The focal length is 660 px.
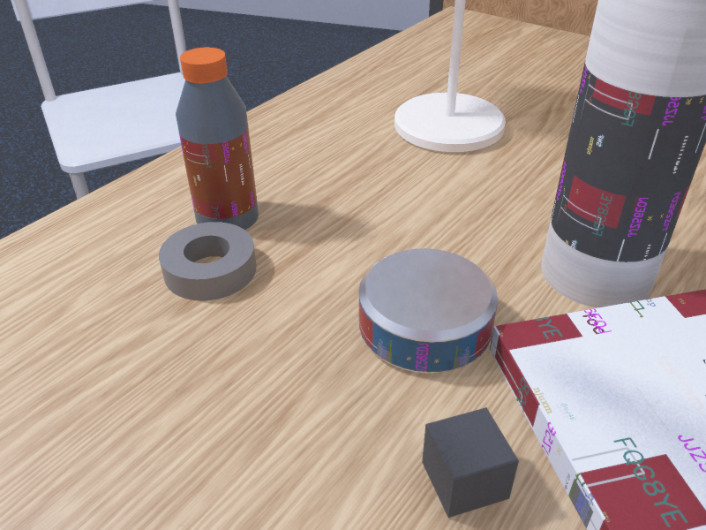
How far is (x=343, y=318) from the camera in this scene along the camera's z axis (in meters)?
0.436

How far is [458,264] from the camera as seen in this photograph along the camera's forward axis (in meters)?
0.423

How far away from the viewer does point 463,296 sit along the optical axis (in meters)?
0.399

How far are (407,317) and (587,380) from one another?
0.343ft

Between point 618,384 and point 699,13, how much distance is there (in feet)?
0.632

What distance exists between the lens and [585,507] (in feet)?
1.037

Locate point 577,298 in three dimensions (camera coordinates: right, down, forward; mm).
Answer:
(150, 22, 444)

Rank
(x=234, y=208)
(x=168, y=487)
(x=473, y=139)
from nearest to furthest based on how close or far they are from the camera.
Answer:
(x=168, y=487), (x=234, y=208), (x=473, y=139)

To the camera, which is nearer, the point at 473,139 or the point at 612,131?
the point at 612,131

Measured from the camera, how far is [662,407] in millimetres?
349

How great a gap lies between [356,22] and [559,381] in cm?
350.2

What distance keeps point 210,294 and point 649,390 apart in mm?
276

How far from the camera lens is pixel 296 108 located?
679mm

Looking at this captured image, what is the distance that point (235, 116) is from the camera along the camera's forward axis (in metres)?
0.459

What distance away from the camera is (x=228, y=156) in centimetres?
47.0

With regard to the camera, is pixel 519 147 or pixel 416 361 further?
pixel 519 147

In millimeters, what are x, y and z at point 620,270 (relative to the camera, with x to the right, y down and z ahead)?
(170, 4, 420)

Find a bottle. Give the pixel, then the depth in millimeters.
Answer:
(215, 141), 459 millimeters
